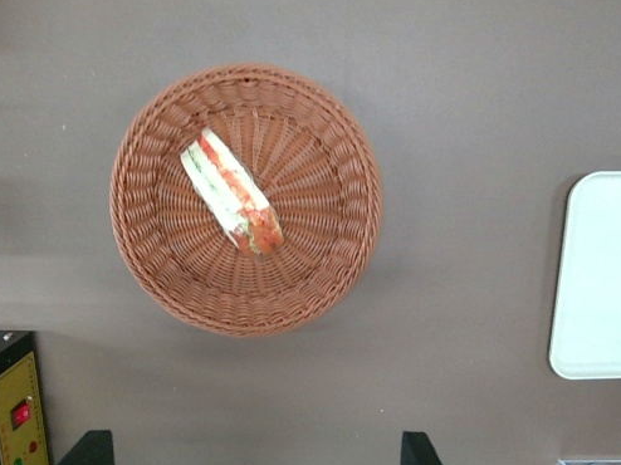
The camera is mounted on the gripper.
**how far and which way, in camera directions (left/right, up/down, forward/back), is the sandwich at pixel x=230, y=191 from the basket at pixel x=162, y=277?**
right: 3.5 inches, then up: 3.2 inches, then back: 3.4 inches

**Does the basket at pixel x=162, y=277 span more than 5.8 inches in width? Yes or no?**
yes

